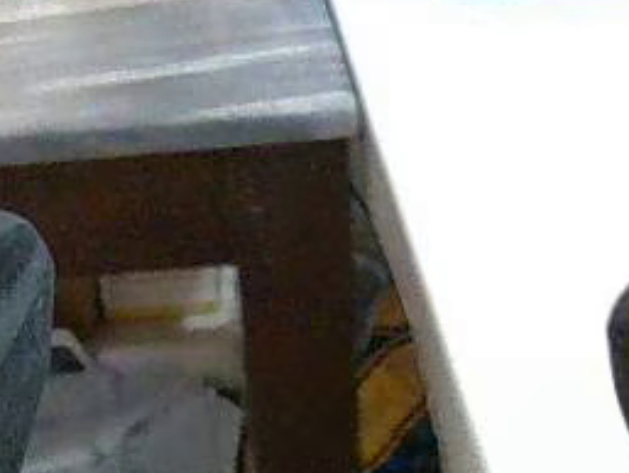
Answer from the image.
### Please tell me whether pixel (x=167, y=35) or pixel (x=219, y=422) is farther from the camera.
Pixel (x=219, y=422) sits farther back.

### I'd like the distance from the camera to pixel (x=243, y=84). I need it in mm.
Its depth is about 485 millimeters.

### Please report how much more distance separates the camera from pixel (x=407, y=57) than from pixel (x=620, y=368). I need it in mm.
Something like 411 millimeters.

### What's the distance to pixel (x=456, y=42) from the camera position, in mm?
Its depth is about 540 millimeters.

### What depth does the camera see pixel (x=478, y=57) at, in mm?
Looks like 508 millimeters.

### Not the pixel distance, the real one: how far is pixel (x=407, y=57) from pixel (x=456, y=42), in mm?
About 38 millimeters.

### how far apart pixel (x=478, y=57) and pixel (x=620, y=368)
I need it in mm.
I get 419 millimeters.

